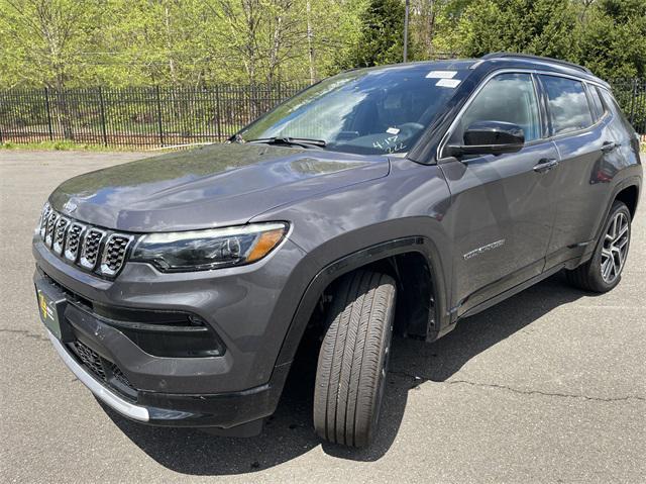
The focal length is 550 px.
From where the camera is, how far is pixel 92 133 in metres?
21.2

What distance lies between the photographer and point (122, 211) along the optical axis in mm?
2189

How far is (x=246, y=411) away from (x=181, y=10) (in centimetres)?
2755

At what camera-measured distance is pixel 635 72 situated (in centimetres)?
1908

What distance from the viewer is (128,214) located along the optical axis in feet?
7.08

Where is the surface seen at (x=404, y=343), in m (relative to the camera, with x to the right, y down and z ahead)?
(0.56, 0.69, 3.75)

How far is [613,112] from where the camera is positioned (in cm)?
461

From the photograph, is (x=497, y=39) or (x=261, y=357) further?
(x=497, y=39)

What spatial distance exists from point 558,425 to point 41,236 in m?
2.81

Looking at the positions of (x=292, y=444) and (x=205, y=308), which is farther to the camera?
(x=292, y=444)

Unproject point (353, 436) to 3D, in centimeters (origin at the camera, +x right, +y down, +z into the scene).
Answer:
(14, 86, 244)

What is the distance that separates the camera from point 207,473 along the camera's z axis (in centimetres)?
244

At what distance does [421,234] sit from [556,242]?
1622 millimetres

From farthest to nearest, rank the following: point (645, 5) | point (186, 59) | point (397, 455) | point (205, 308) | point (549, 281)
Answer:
point (186, 59), point (645, 5), point (549, 281), point (397, 455), point (205, 308)

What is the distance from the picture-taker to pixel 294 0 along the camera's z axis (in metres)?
22.5

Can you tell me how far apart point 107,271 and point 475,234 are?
1.85 metres

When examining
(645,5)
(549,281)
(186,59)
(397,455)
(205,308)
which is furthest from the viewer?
(186,59)

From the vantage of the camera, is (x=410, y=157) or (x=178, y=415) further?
(x=410, y=157)

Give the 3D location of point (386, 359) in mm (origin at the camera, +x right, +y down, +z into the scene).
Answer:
(296, 550, 2570)

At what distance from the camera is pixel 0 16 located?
910 inches

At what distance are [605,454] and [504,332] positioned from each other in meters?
1.38

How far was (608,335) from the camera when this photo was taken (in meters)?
3.82

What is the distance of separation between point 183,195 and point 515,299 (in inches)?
126
